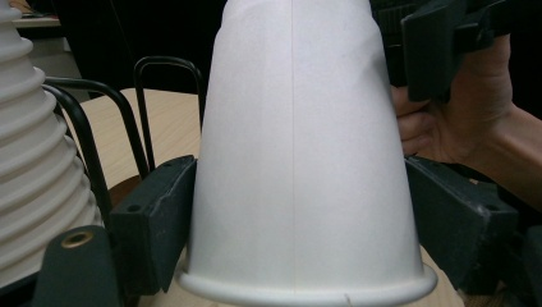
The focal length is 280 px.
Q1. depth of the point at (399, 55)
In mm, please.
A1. 158 millimeters

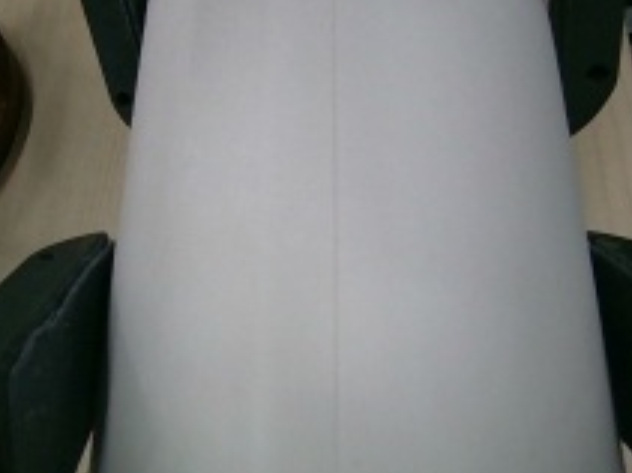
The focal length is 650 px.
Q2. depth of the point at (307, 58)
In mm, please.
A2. 72 millimeters

